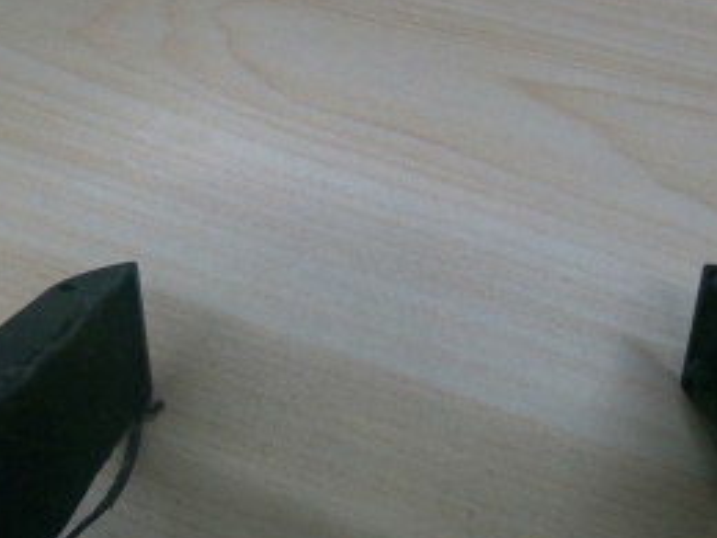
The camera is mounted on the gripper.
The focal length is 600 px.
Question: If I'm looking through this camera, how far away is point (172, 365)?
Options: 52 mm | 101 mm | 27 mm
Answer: 101 mm

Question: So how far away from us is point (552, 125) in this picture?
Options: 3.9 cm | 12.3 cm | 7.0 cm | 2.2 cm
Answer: 12.3 cm

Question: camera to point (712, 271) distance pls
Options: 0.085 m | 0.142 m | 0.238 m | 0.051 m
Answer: 0.085 m

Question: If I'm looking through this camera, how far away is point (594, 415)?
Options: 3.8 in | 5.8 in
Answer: 3.8 in

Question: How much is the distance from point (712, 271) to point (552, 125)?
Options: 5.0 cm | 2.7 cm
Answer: 5.0 cm

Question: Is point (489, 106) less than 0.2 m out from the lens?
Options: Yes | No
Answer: Yes

